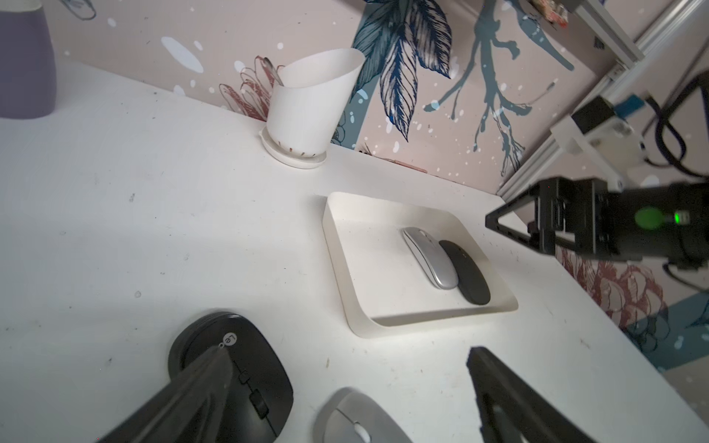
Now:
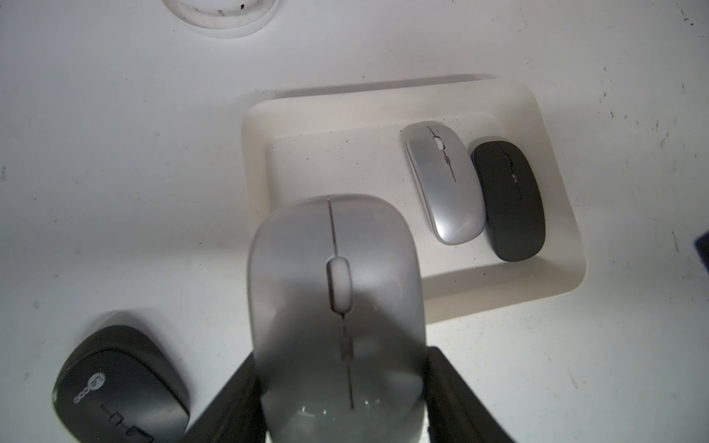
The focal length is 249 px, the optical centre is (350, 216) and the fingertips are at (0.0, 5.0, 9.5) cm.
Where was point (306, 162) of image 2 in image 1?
[350, 233]
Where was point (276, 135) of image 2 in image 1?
[333, 215]
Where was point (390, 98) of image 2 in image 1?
[396, 207]
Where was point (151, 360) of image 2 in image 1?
[264, 338]
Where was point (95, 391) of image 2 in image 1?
[228, 347]
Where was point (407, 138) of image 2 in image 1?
[404, 231]
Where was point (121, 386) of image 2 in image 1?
[249, 348]
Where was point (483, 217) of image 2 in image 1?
[456, 277]
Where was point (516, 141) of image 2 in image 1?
[455, 242]
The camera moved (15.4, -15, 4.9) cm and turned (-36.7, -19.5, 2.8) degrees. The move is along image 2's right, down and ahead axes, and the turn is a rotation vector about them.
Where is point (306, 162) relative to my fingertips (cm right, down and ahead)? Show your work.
In image 1: (350, 233)
Lens distortion: small
Without the rotation = (350, 233) rotated by (36.7, 19.5, -2.8) degrees = (447, 46)
Disparity in x = 447 - 306 = 141 px
Pixels from centre = 447 - 350 = 97 px
Depth = (focal length * move right - pixels from centre * move ahead) / disparity = (249 * 15.4 - 97 * 4.9) / 141 = (3834.6 - 475.3) / 141 = 3359.3 / 141 = 23.8 cm
Right of the camera ~ -4.2 cm
Down from the camera ~ -4.9 cm
From the fingertips = (right, down, depth) - fingertips = (-4.2, -4.9, 23.8) - (0.0, 5.0, 9.5) = (-4.2, -9.9, 14.3) cm
Between the fingers? no
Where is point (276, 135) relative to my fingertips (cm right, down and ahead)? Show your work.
In image 1: (333, 215)
Lens distortion: small
Without the rotation = (333, 215) rotated by (36.7, 19.5, -2.8) degrees = (425, 21)
Disparity in x = 425 - 276 = 149 px
Pixels from centre = 425 - 350 = 75 px
Depth = (focal length * move right - pixels from centre * move ahead) / disparity = (249 * 15.4 - 75 * 4.9) / 149 = (3834.6 - 367.5) / 149 = 3467.1 / 149 = 23.3 cm
Right of the camera ~ -7.0 cm
Down from the camera ~ -7.1 cm
From the fingertips = (right, down, depth) - fingertips = (-7.0, -7.1, 23.3) - (0.0, 5.0, 9.5) = (-7.0, -12.1, 13.8) cm
Between the fingers? no
